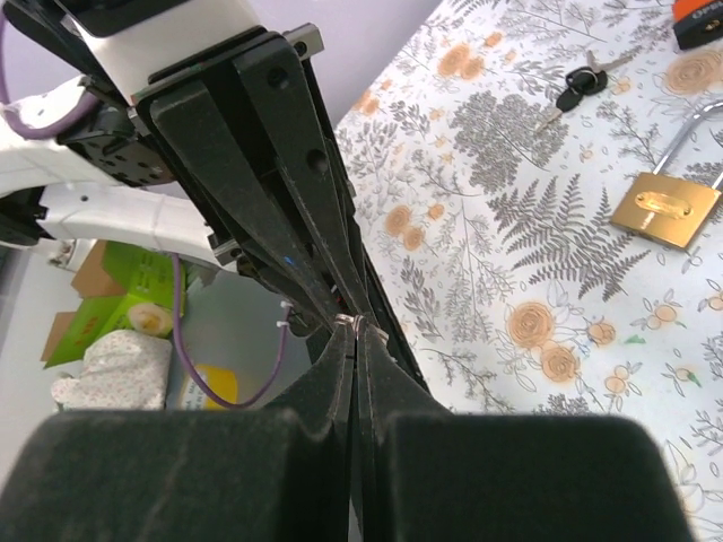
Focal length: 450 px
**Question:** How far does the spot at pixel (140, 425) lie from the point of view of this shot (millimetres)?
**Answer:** ~34 mm

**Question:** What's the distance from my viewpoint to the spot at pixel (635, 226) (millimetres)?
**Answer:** ~326 mm

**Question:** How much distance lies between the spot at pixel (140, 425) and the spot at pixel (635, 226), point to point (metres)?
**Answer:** ~0.368 m

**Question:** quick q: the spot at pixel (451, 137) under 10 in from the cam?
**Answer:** Nope

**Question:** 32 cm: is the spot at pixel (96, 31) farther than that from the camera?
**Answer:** Nope

